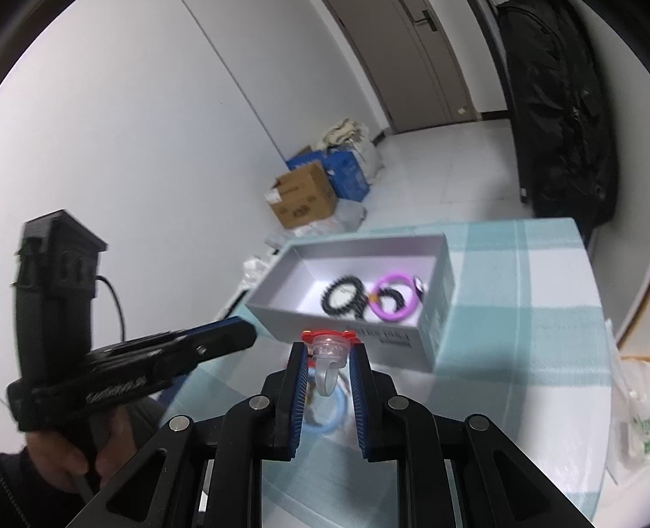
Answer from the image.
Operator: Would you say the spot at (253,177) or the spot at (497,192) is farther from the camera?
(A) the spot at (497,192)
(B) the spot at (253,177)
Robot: (B) the spot at (253,177)
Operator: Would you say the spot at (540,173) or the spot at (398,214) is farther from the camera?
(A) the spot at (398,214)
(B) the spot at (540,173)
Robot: (A) the spot at (398,214)
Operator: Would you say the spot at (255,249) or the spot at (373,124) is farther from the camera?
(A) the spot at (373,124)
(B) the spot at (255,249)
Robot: (A) the spot at (373,124)
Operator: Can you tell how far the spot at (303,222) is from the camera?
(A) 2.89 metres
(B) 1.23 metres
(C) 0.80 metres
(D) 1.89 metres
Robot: (B) 1.23 metres
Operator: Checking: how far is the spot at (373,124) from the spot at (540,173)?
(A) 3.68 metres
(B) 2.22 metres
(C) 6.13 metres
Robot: (B) 2.22 metres
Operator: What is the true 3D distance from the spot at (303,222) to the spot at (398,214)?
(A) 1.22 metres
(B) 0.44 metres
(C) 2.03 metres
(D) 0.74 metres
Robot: (B) 0.44 metres
